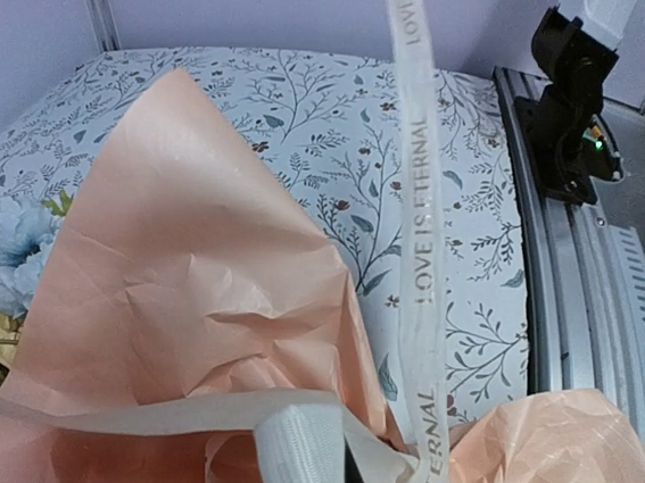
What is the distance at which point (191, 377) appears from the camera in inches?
5.99

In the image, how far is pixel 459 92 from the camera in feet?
1.532

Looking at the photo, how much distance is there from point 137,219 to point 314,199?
207 millimetres

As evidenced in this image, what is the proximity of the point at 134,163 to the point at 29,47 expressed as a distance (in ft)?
2.037

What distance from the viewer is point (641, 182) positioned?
36.0cm

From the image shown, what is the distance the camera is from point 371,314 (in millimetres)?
256

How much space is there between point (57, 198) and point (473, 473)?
0.422 meters

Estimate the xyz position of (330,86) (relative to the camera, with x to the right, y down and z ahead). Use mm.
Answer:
(10, -196, 465)

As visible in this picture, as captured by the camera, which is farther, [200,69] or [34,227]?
[200,69]

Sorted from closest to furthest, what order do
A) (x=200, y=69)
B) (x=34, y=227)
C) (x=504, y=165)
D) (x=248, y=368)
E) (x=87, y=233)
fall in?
(x=87, y=233)
(x=248, y=368)
(x=34, y=227)
(x=504, y=165)
(x=200, y=69)

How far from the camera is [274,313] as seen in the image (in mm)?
156

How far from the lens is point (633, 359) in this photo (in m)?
0.220

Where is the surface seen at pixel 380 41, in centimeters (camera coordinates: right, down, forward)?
(9.3, -31.8, 55.6)

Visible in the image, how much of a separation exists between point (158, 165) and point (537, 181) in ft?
1.137

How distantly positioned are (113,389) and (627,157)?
22.74 inches

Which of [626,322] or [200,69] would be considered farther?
[200,69]

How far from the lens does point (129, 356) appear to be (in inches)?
5.74

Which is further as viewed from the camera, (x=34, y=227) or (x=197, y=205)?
(x=34, y=227)

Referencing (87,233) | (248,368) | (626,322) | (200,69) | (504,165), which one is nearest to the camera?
(87,233)

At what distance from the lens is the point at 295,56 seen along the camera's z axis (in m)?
0.534

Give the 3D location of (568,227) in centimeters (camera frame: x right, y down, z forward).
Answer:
(22.7, -1.3, 30.9)

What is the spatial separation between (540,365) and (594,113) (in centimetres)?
26.3

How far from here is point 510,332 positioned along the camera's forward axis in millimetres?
245
